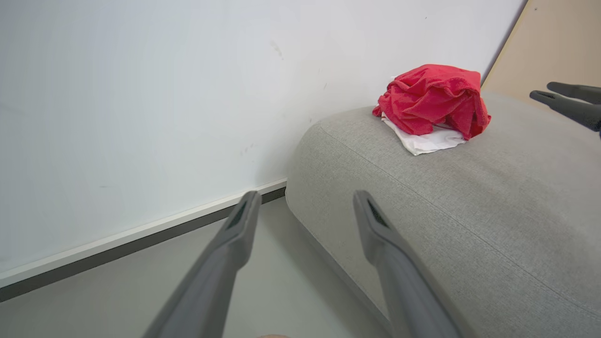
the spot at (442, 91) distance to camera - 34.0cm
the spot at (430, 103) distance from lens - 35.7cm
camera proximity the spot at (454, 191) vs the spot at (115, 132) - The spot at (454, 191)
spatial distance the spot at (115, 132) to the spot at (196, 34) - 21.4cm
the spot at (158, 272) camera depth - 50.6cm
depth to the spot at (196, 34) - 37.3cm
